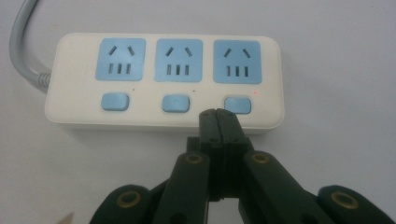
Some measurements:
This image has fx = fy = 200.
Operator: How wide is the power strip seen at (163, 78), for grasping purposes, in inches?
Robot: 2.8 in
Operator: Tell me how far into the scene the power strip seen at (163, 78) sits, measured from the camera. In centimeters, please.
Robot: 14.1 cm
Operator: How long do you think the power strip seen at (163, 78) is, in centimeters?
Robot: 16.2 cm
